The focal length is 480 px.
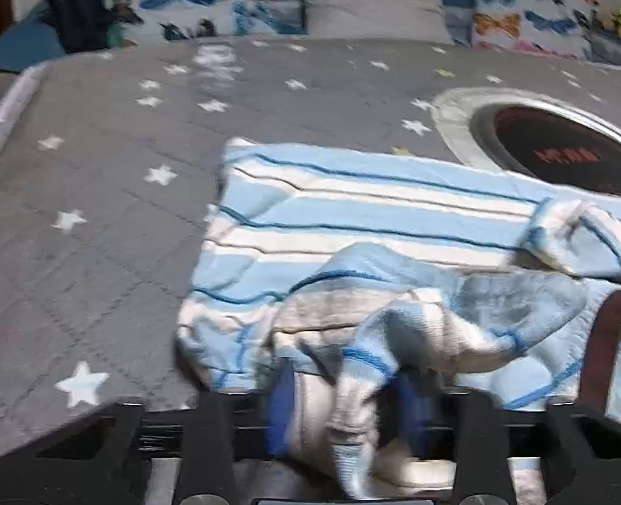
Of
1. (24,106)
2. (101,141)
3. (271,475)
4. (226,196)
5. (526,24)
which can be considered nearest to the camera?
(271,475)

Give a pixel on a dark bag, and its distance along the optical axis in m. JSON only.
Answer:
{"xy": [74, 2], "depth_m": 1.085}

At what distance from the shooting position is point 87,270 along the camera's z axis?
10.40 inches

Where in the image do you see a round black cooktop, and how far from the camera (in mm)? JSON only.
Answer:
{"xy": [569, 155], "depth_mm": 446}

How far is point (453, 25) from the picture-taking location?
6.445ft

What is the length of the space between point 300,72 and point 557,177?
0.304 m

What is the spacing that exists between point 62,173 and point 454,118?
1.258ft

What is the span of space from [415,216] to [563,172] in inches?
8.20

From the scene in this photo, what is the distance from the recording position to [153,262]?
27.4 centimetres

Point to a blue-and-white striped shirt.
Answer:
(377, 233)

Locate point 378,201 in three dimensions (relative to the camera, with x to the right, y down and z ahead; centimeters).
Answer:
(4.7, -3.6, 32.9)

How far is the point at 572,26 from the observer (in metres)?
1.870

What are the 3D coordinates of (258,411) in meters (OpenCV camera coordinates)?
(-0.011, 0.033, 0.097)

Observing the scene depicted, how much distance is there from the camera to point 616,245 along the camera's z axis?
24.2 centimetres

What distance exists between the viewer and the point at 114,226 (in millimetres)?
297

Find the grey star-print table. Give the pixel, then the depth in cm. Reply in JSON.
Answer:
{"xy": [91, 167], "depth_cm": 34.8}

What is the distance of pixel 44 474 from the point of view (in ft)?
0.210

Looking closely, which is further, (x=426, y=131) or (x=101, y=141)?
(x=426, y=131)

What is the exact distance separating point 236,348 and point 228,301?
36mm

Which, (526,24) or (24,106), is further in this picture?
(526,24)

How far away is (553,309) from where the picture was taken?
199 mm
